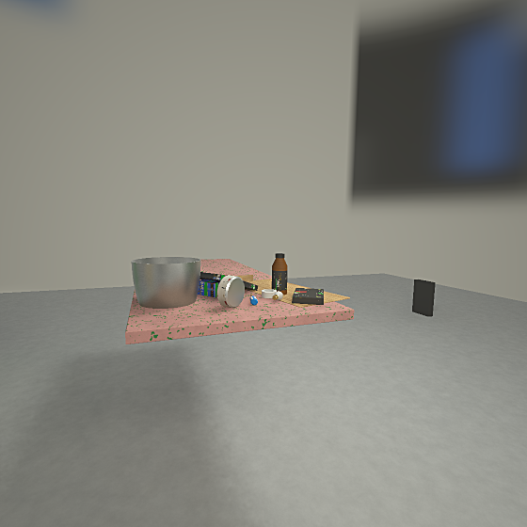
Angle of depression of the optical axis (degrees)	7°
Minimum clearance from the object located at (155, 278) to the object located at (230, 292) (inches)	3.2 inches
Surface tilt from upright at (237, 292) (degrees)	0°
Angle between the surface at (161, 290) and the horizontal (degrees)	82°
